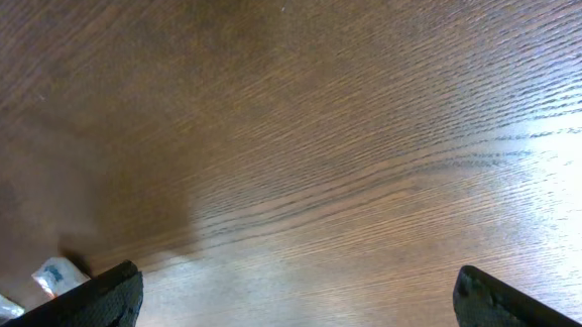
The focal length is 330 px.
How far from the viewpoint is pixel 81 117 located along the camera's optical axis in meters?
0.234

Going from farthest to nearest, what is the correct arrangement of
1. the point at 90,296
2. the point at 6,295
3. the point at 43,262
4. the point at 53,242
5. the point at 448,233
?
the point at 6,295 → the point at 43,262 → the point at 53,242 → the point at 448,233 → the point at 90,296

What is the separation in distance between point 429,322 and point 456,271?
0.062m

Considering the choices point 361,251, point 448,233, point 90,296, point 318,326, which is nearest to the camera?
point 90,296

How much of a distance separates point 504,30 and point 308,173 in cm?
12.9

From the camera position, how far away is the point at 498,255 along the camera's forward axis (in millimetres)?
215

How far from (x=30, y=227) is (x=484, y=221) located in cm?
39.5

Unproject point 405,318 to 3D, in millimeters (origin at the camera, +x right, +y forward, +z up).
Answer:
(95, 268, -128)

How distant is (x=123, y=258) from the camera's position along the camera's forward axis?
313mm

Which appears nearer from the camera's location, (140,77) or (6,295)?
(140,77)

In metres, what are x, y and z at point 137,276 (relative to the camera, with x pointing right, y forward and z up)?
(-0.044, 0.095, -0.032)

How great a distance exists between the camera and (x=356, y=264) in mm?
248

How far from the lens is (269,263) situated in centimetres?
27.0

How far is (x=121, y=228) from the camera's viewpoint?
28.9 centimetres

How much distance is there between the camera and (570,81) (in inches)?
6.04

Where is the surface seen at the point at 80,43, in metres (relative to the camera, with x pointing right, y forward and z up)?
(-0.131, 0.203, 0.074)

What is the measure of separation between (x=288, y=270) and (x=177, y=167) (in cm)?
12.2

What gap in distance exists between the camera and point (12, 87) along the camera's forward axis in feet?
0.768

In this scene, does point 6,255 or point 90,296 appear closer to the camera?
point 90,296

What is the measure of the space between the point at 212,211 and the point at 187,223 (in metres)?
0.030

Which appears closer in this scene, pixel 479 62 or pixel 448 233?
pixel 479 62

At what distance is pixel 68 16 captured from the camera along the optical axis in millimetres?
196

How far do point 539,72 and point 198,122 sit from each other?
0.191 metres
